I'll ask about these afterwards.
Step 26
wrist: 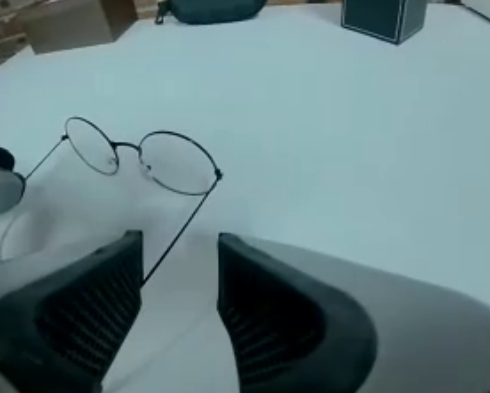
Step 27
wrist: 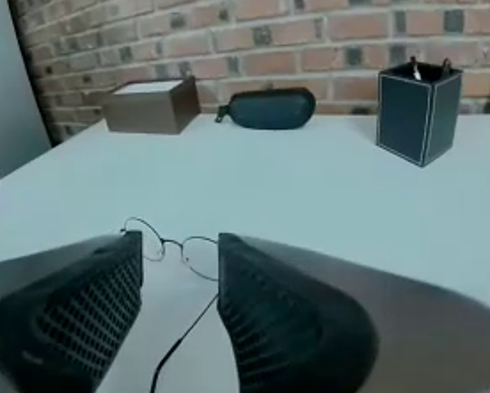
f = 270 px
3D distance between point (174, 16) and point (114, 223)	45.3 cm
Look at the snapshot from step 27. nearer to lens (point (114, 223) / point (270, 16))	point (114, 223)
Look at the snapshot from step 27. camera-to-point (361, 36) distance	44.2 cm
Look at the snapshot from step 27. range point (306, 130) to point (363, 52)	18.8 cm
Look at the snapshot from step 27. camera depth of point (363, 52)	46.0 cm
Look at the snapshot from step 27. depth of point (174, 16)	48.3 cm
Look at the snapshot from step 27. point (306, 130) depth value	49.8 cm
